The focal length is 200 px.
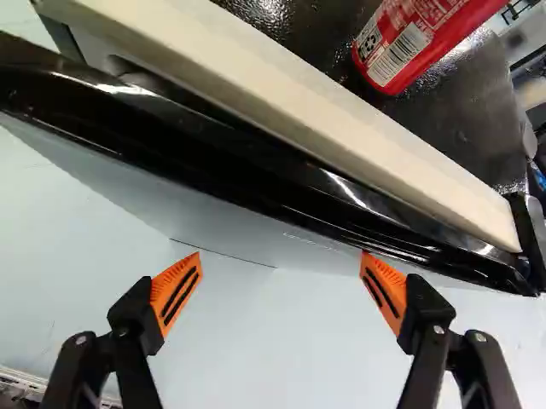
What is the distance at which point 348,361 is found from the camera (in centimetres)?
95.2

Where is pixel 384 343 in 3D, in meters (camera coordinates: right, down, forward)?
(0.532, 0.678, 1.042)

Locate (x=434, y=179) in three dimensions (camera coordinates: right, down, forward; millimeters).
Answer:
(128, -28, 169)

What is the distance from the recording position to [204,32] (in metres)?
0.119

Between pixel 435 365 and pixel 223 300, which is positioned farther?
pixel 223 300

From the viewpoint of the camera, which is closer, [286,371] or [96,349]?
[96,349]

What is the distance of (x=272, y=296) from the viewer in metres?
0.892

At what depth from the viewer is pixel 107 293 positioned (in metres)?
0.687

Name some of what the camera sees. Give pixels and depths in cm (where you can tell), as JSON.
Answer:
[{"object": "red drink can", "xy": [409, 43]}, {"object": "cream-coloured strip", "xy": [341, 119], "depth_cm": 14.4}]

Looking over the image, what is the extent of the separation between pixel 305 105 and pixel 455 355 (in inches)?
6.53

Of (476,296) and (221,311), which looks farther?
(476,296)

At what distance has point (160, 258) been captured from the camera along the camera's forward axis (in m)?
0.768

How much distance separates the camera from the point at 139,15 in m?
0.107

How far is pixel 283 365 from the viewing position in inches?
33.32

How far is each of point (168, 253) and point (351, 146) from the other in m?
0.826

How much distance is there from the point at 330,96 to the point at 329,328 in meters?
1.043

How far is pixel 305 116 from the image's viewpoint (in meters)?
0.133
